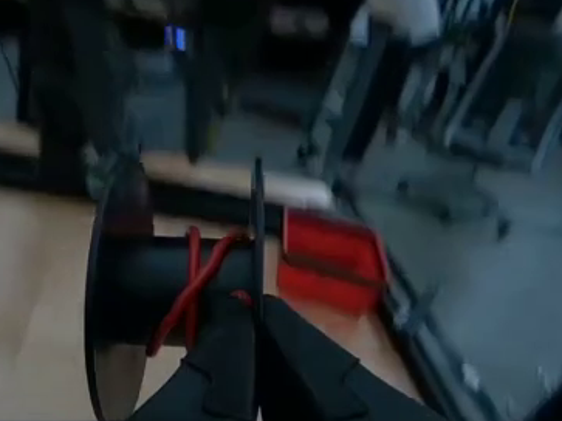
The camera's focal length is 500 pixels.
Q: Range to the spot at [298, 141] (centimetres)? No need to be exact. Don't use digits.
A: Three hundred twenty-six centimetres
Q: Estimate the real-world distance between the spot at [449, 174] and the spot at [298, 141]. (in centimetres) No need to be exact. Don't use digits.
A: One hundred eighteen centimetres
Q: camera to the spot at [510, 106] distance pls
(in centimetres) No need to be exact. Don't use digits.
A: Two hundred eighty-two centimetres
